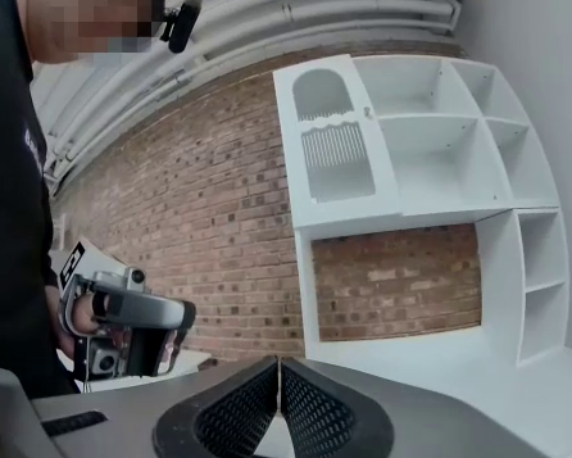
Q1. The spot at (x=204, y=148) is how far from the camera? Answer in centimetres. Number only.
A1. 111

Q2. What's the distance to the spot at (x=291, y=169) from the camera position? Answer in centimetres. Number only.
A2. 58

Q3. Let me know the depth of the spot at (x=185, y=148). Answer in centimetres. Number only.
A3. 116

